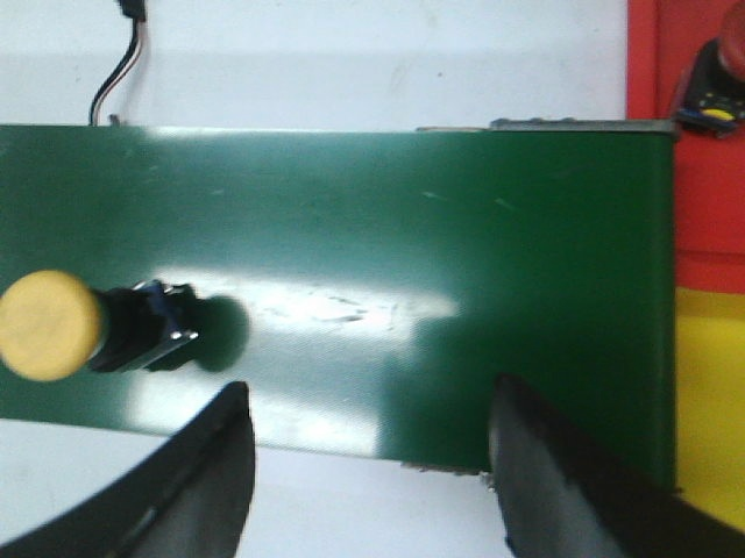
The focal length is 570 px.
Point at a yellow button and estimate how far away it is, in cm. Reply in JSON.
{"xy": [50, 313], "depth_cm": 17.9}
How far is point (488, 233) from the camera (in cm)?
24.9
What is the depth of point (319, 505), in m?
0.316
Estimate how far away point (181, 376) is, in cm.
26.0
